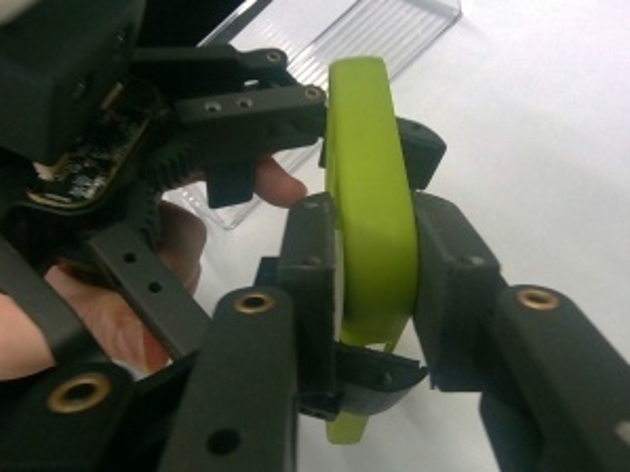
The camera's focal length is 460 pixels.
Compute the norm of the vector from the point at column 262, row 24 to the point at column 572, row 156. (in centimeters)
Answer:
approx. 34.0 centimetres
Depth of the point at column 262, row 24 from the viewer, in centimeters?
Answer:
approx. 47.2 centimetres
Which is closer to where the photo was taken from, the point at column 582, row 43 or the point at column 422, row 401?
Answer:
the point at column 422, row 401
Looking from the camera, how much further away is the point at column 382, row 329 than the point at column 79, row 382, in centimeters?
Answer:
approx. 3.7 centimetres
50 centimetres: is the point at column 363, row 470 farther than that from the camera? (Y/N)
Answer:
N
